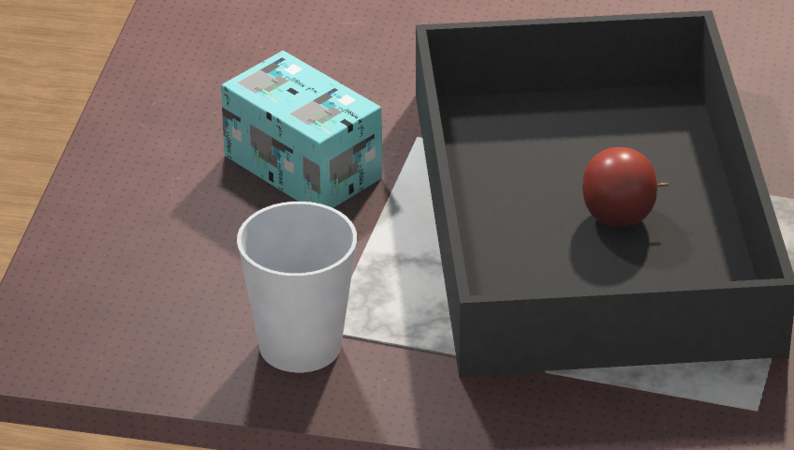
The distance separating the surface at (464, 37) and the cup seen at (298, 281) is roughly 0.41m.
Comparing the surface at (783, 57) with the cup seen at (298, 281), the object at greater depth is the surface at (783, 57).
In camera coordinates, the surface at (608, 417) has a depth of 2.16m.
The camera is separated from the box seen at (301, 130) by 2.32m.
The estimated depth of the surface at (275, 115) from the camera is 2.34m.
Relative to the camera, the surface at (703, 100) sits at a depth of 2.48m.
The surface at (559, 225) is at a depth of 2.34m.
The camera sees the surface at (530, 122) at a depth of 2.45m.
